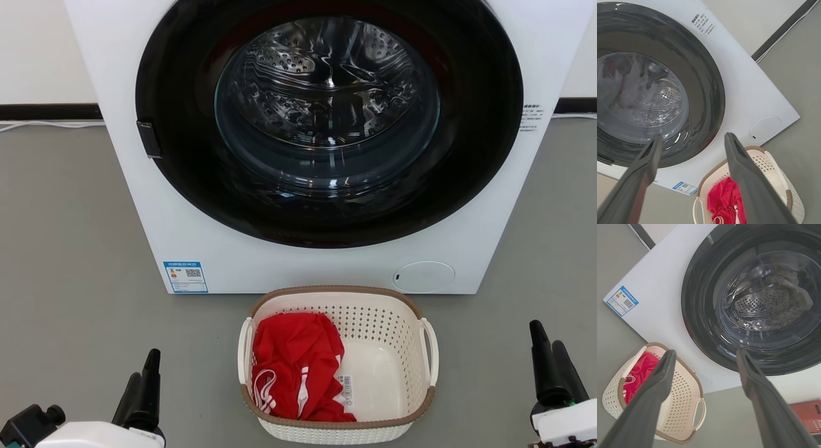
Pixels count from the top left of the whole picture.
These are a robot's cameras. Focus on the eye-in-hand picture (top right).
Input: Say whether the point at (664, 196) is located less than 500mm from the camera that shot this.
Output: no
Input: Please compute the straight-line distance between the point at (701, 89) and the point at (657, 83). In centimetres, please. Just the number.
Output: 13.5
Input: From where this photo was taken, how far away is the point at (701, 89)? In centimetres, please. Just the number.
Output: 44.5
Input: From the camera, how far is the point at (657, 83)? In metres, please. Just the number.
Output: 0.457
